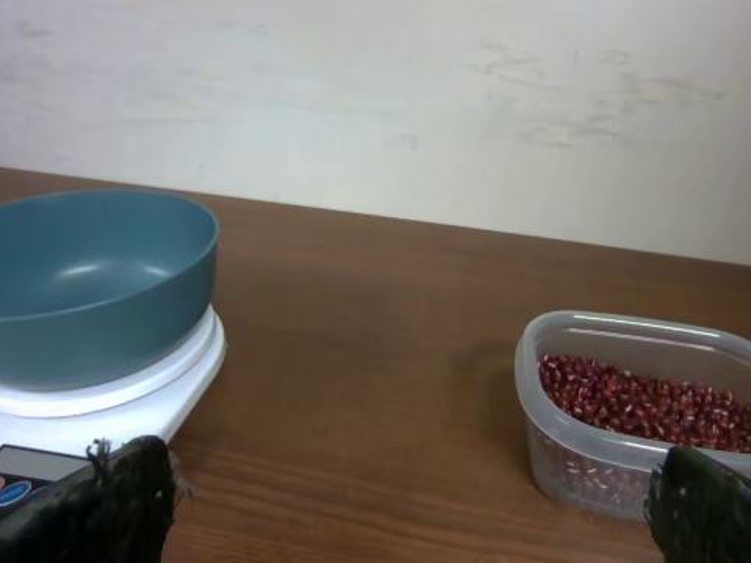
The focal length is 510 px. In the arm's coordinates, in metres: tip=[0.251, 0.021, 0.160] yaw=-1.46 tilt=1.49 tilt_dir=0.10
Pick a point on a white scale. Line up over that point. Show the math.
White scale: at (110, 390)
Spot straight below the gripper: below the image
Error right in the image ≈ -0.168 m
Error up in the image ≈ 0.154 m
Image right, in the arm's axes = (cos(yaw), sin(yaw)) = (cos(-1.46), sin(-1.46)) = (0.111, -0.994)
Image up, in the arm's axes = (-sin(yaw), cos(yaw)) = (0.994, 0.111)
Move = error right × image right + error up × image up = -0.168 × (0.111, -0.994) + 0.154 × (0.994, 0.111) = (0.134, 0.184) m
Target = tip + move = (0.251, 0.021) + (0.134, 0.184) = (0.385, 0.205) m
Length of the move = √(0.134² + 0.184²) = 0.228 m
Already lined up (within 0.02 m)? 0.228 ≥ 0.02, so no
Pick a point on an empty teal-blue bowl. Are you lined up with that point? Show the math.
Empty teal-blue bowl: at (68, 282)
Spot straight below the gripper: below the image
Error right in the image ≈ -0.247 m
Error up in the image ≈ 0.249 m
Image right, in the arm's axes = (cos(yaw), sin(yaw)) = (cos(-1.46), sin(-1.46)) = (0.111, -0.994)
Image up, in the arm's axes = (-sin(yaw), cos(yaw)) = (0.994, 0.111)
Move = error right × image right + error up × image up = -0.247 × (0.111, -0.994) + 0.249 × (0.994, 0.111) = (0.220, 0.273) m
Target = tip + move = (0.251, 0.021) + (0.220, 0.273) = (0.471, 0.294) m
Length of the move = √(0.220² + 0.273²) = 0.351 m
Lined up (within 0.02 m)? 0.351 ≥ 0.02, so no
